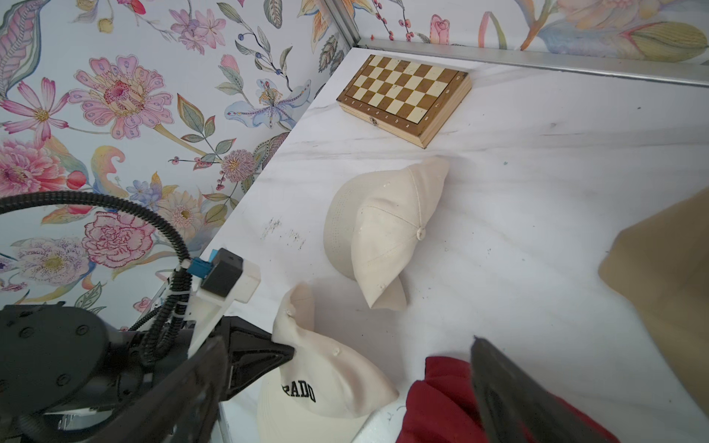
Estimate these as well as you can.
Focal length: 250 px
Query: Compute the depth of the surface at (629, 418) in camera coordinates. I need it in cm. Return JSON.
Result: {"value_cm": 21.5}
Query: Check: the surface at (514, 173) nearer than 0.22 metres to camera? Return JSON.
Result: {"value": false}
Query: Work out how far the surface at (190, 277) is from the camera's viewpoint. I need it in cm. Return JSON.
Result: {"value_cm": 22.4}
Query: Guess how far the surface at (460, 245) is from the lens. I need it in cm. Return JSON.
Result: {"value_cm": 32.6}
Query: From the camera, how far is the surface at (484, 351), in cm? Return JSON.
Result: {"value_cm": 9.0}
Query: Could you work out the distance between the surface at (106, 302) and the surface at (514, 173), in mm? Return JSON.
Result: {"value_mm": 928}
